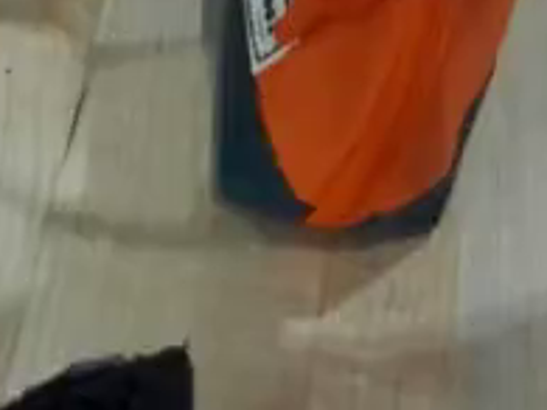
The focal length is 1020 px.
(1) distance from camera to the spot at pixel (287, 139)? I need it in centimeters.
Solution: About 31.3 centimeters.
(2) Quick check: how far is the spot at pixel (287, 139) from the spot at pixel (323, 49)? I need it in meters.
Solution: About 0.029 meters.
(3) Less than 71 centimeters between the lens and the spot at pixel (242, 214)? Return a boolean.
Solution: True
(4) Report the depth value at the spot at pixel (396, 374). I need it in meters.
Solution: About 0.325 meters.
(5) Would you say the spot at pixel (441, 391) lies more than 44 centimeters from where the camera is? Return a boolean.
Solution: False
